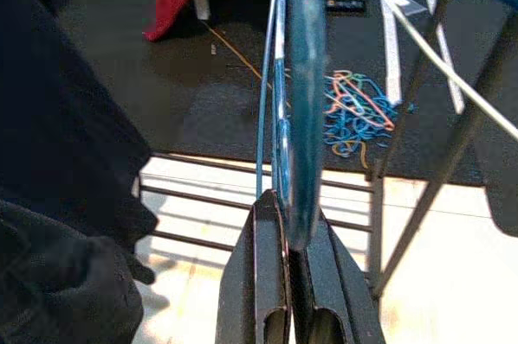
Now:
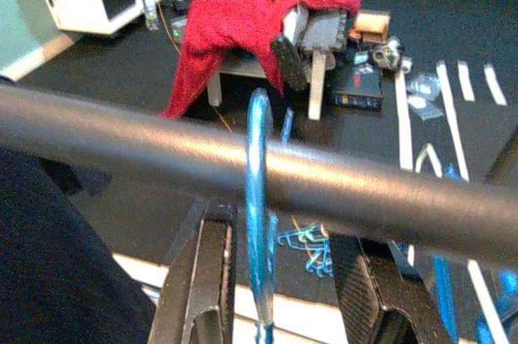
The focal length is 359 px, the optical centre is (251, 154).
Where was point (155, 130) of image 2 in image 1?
moved
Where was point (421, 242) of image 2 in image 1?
on the gripper
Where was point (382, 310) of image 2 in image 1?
on the gripper
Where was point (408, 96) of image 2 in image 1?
out of view
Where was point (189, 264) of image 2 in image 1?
on the gripper
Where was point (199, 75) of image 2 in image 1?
out of view
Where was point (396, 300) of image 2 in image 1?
on the gripper
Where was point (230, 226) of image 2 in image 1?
on the gripper
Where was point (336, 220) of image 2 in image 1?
on the gripper
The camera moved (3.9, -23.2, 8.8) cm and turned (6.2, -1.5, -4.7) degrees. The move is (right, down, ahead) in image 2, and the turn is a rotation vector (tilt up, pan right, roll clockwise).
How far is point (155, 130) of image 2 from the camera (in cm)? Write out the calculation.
Match in image 1: it moved, so can't triangulate
Depth ≈ 8.4 cm
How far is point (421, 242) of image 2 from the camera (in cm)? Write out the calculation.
Match in image 1: it moves with the camera, so can't triangulate
Depth ≈ 7.2 cm
